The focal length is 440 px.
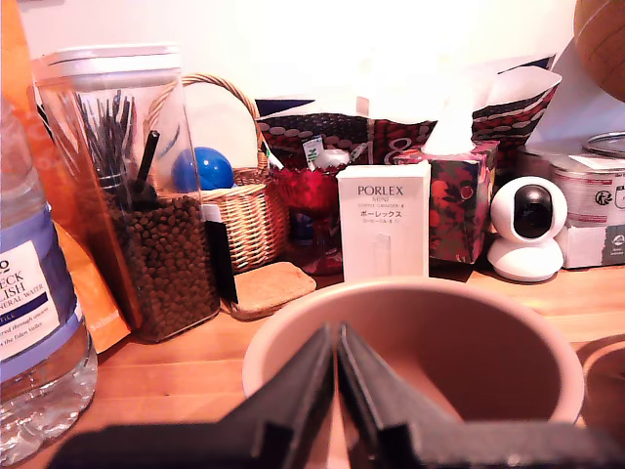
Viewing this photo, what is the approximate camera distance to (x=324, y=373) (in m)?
0.10

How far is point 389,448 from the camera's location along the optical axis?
6.6cm

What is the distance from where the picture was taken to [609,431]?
312 millimetres

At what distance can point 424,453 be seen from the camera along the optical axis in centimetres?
5.2

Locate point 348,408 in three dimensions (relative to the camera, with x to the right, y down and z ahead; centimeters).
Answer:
(0.8, 4.2, 10.7)

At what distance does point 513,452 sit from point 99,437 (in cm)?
5.1

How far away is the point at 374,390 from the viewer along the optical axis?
0.09m

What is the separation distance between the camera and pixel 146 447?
0.06m

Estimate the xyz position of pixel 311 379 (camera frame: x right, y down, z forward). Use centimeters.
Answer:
(-0.1, 3.2, 9.5)

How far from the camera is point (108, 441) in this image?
56 millimetres

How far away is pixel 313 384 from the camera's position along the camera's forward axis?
0.09 meters

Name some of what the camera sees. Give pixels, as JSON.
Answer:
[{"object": "pinkish bowl", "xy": [488, 332]}]
